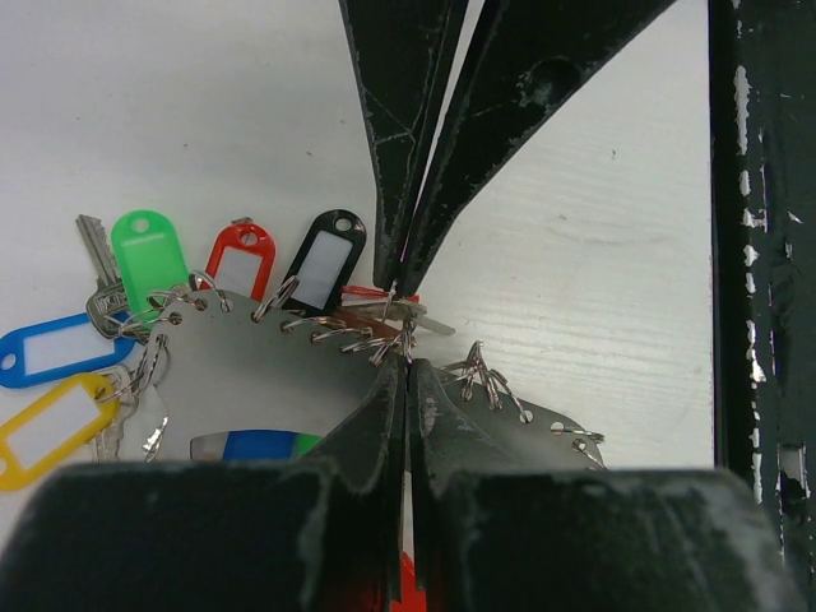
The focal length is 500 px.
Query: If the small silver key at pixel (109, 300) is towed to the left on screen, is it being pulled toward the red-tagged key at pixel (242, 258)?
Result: no
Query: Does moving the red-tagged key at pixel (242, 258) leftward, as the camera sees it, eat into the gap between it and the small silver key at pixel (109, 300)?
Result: yes
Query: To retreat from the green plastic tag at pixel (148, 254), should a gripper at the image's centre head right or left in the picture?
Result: right
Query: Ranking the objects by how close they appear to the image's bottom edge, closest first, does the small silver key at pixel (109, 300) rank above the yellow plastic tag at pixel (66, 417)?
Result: no
